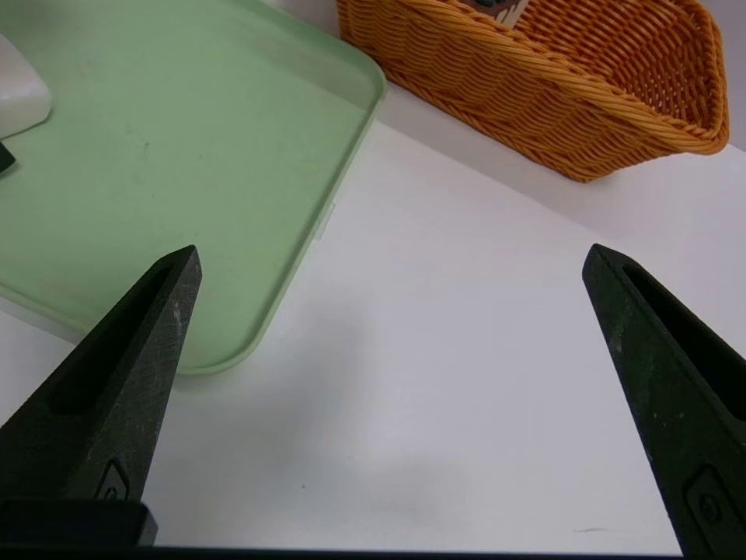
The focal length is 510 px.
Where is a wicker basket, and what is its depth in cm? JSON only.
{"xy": [593, 86], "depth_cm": 29.6}
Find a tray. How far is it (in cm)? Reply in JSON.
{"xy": [216, 102], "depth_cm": 31.7}
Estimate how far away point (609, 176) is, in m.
0.402
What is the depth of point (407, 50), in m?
0.343
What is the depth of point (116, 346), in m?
0.090
